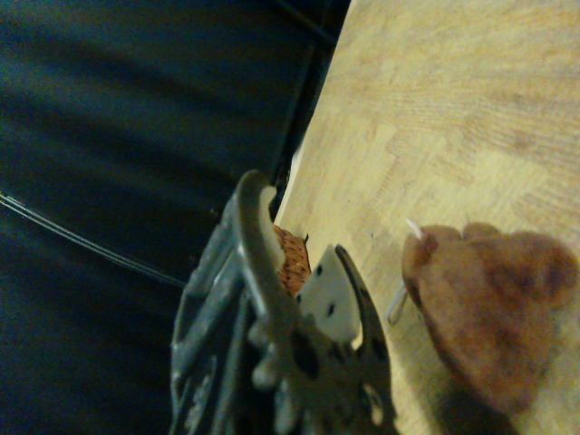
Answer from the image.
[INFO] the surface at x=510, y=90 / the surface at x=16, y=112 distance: 30.0 inches
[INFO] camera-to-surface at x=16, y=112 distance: 22.4 inches
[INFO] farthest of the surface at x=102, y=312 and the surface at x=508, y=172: the surface at x=102, y=312
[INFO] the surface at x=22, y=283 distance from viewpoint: 24.7 inches
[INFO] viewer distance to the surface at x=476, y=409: 4.0 inches
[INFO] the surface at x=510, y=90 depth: 5.1 inches
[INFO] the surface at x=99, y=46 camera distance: 21.8 inches
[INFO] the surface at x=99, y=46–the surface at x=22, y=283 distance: 20.9 inches
